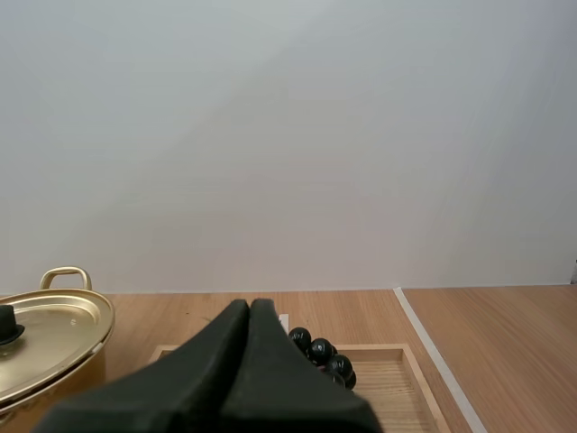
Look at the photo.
Camera distance of the surface at (137,99)?
(1) 22 centimeters
(2) 43 centimeters
Answer:
(2)
the depth at the surface at (200,284)?
(1) 51 centimeters
(2) 31 centimeters
Answer:
(1)
Tell which is farther away: the surface at (15,57) or the surface at (486,284).
(1) the surface at (486,284)
(2) the surface at (15,57)
Answer:
(1)
Which one is less deep in the scene, the surface at (274,225) or the surface at (340,356)?
(1) the surface at (340,356)
(2) the surface at (274,225)
Answer:
(1)
Depth of the surface at (27,280) from the viewer?
(1) 14 centimeters
(2) 27 centimeters
(3) 8 centimeters
(4) 51 centimeters
Answer:
(4)
Roughly how far is the surface at (27,280) from the surface at (15,57) in the actual scene?
(1) 44 centimeters
(2) 31 centimeters
Answer:
(2)
The surface at (137,99) is how far from the surface at (340,356)?
(1) 18 centimeters
(2) 26 centimeters
(3) 37 centimeters
(4) 12 centimeters
Answer:
(3)
